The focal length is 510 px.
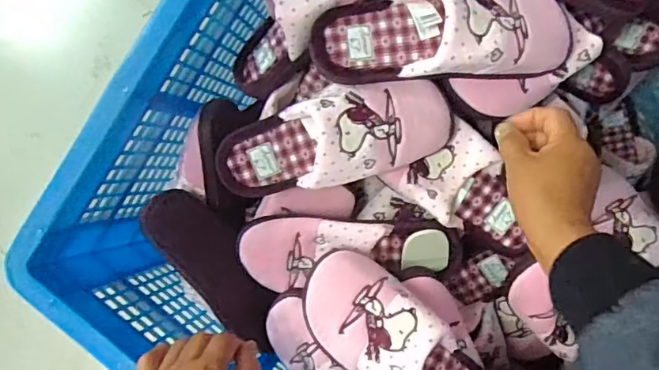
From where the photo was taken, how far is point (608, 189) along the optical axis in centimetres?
61.6

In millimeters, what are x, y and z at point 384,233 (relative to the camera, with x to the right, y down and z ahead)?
(59, 52, 536)

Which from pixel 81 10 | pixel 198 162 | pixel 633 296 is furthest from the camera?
pixel 81 10

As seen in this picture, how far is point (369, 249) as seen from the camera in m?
0.543

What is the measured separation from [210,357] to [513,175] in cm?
30.0

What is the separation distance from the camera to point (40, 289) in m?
0.473

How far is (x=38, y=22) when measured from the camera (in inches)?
53.55

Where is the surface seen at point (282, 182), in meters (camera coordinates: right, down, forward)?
(-0.051, -0.003, 0.546)

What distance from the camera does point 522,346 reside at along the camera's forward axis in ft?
2.113

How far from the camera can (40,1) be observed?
134.6 cm

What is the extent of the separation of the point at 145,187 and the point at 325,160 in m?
0.236

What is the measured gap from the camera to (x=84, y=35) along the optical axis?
1.454 metres

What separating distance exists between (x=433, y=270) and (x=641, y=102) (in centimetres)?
52.5

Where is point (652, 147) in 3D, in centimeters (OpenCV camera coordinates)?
(52.7, -6.1, 81.4)

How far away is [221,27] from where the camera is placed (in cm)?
51.6

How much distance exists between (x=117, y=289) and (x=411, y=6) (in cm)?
41.7

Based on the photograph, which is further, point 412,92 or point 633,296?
point 412,92

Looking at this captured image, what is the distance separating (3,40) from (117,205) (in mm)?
1045

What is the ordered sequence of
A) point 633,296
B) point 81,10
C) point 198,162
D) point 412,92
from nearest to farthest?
1. point 633,296
2. point 412,92
3. point 198,162
4. point 81,10

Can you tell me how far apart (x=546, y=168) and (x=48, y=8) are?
1409mm

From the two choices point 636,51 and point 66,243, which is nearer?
point 66,243

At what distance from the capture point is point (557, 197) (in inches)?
14.68
